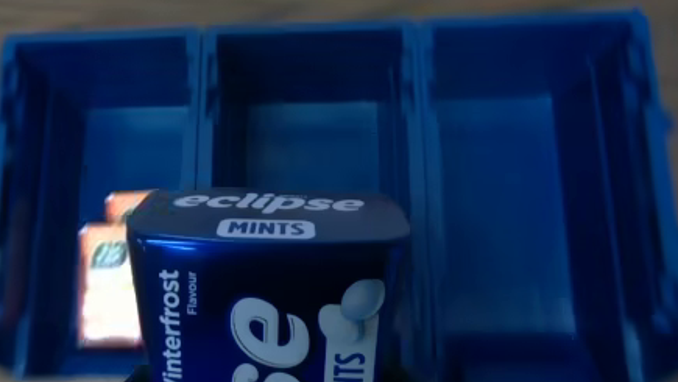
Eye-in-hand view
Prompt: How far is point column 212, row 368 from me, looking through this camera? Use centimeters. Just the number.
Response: 7

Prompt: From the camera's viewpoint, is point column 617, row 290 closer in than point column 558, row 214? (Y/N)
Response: Y

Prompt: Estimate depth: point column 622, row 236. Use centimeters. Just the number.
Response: 25

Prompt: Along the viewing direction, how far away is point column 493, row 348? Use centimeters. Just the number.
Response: 27

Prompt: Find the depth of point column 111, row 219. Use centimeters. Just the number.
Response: 28

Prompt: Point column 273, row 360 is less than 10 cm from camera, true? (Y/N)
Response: Y

